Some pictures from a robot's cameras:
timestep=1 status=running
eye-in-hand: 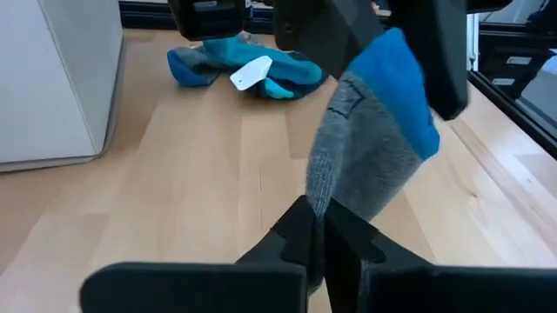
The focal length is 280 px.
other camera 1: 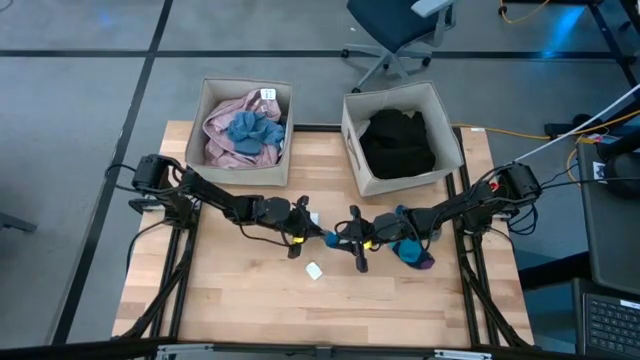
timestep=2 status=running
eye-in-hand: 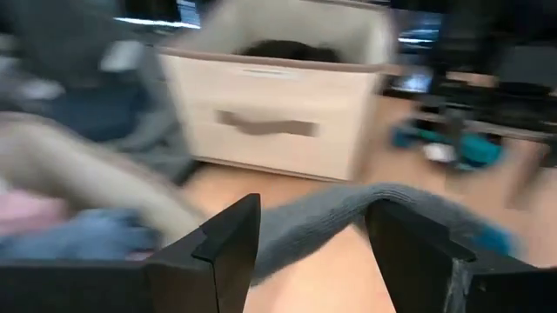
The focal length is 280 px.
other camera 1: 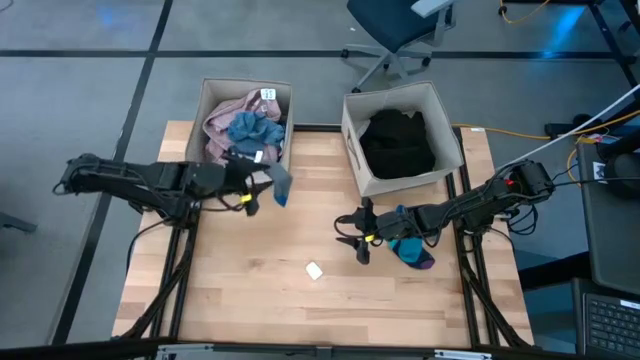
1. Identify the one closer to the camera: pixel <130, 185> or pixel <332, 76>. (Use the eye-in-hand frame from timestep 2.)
Pixel <130, 185>.
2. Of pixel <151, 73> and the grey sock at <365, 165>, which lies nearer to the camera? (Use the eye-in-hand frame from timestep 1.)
The grey sock at <365, 165>.
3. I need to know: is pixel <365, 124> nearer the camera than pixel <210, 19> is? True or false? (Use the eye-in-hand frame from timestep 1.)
True.
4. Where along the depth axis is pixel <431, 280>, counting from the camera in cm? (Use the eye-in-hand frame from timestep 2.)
Approx. 7 cm.
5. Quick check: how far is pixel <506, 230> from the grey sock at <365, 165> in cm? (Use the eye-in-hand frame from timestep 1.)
Approx. 20 cm.
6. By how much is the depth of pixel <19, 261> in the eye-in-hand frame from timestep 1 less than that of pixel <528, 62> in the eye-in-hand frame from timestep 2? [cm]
10 cm.
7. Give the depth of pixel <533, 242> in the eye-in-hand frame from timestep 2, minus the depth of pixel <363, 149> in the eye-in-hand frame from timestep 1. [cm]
28 cm.
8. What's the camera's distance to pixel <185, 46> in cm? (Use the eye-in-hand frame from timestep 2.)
Approx. 43 cm.
